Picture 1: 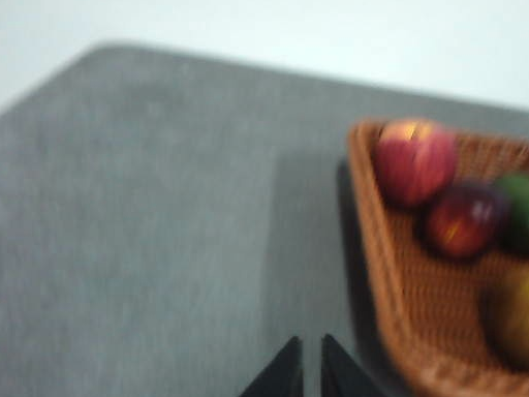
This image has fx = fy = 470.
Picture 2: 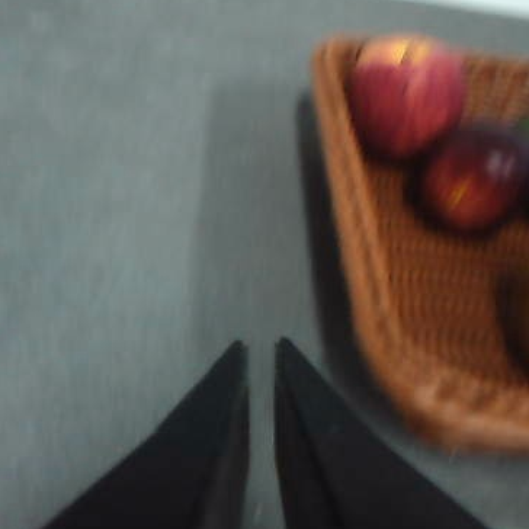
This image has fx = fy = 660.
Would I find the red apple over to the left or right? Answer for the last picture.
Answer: right
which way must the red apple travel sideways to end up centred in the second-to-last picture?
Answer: left
